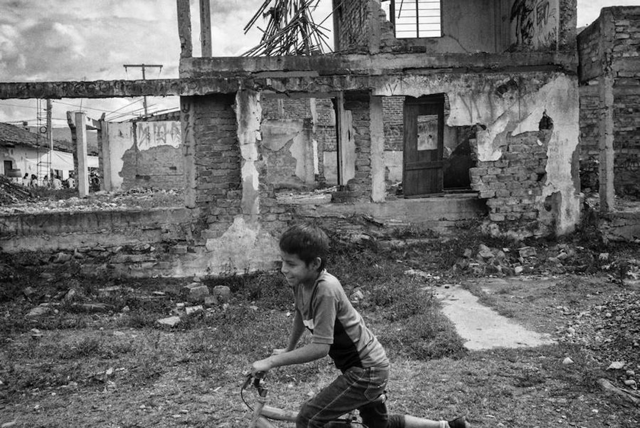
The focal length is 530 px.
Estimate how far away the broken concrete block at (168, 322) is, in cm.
615.6
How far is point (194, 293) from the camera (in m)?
7.176
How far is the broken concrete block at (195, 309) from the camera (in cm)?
656.2
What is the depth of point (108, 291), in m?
7.516
